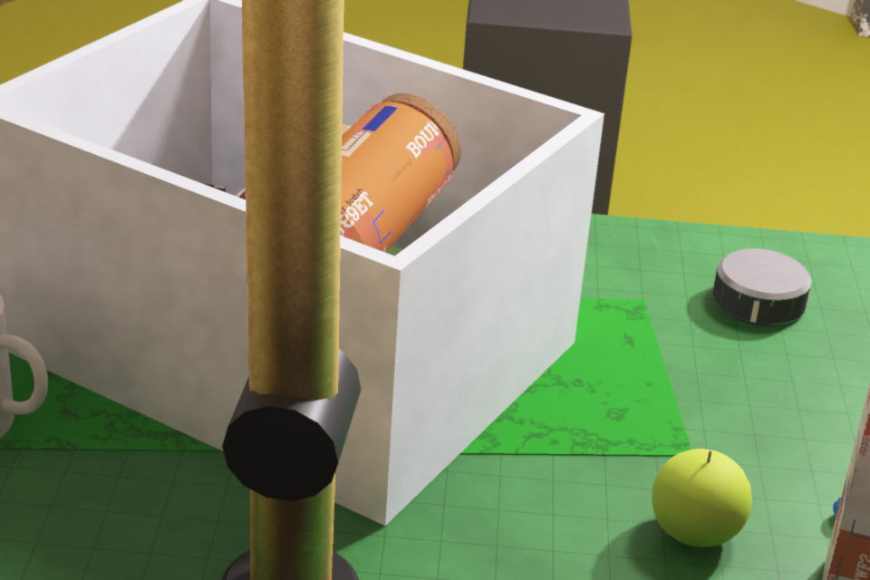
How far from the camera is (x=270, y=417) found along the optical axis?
0.97 metres

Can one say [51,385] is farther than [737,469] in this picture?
Yes

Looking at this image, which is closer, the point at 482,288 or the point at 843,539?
the point at 843,539

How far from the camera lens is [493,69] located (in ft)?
9.45

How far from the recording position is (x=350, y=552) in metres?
1.17

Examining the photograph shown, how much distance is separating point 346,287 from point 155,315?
194mm

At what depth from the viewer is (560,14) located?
2881 mm

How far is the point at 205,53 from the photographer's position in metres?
1.47

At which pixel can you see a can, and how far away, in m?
(761, 287), 1.449 m

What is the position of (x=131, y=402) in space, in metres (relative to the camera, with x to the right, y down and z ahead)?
(-0.240, 0.089, 1.293)

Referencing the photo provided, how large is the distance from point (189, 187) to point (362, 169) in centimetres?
12.3

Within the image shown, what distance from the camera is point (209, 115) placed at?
1512 mm

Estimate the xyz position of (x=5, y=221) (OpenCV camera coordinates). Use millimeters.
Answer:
(-337, -54, 1279)

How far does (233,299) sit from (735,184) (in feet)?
8.18

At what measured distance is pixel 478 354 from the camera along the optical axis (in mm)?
1242

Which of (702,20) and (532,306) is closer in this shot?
(532,306)

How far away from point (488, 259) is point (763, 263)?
1.275ft

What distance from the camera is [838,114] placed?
3.86 meters
